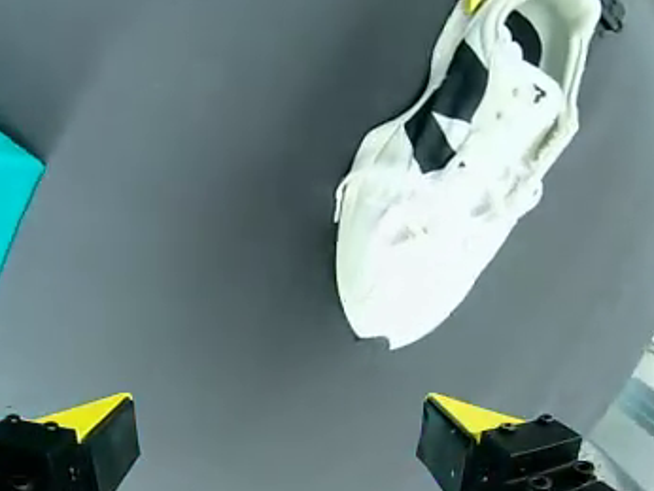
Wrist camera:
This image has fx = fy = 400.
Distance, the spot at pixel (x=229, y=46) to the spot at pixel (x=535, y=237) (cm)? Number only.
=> 29.6
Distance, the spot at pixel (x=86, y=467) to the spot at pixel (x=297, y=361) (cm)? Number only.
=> 24.6
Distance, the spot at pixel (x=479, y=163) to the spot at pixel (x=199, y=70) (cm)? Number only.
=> 19.7
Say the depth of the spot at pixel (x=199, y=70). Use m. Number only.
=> 0.254
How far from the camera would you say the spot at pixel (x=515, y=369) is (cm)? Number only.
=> 34.7
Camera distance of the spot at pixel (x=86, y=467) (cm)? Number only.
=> 6.6
